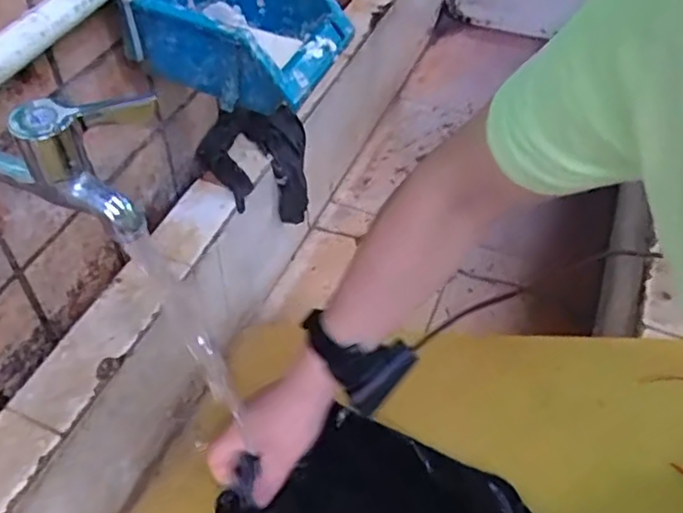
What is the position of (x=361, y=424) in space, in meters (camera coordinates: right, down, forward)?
(0.018, 0.151, 0.584)

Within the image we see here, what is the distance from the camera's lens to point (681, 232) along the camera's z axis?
0.949ft

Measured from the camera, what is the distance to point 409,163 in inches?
39.24

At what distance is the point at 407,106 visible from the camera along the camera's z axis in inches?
43.54

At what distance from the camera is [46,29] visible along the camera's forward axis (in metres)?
0.419

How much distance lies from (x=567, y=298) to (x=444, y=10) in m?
0.711

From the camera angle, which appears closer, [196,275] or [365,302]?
[365,302]

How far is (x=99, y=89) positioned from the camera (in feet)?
1.724

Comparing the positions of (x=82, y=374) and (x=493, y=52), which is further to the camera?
(x=493, y=52)

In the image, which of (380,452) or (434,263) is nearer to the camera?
(434,263)

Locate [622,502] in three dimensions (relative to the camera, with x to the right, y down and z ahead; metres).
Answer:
(0.193, 0.169, 0.461)

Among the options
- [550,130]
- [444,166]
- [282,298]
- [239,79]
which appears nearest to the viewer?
[550,130]

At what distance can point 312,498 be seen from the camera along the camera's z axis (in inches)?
21.40

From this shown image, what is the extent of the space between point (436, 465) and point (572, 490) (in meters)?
0.102

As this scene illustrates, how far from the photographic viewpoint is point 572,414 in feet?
1.759

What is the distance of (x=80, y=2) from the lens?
0.442 m

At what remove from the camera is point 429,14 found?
4.006 ft

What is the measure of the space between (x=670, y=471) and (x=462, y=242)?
0.695 ft

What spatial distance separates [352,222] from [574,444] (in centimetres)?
46.0

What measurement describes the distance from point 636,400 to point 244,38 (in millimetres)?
409

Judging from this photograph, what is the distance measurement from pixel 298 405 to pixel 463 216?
20.8 centimetres

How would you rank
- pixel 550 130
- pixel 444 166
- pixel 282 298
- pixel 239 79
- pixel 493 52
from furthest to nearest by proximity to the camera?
pixel 493 52 → pixel 282 298 → pixel 239 79 → pixel 444 166 → pixel 550 130

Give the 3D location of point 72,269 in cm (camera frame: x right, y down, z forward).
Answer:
(-23.9, 1.2, 55.6)
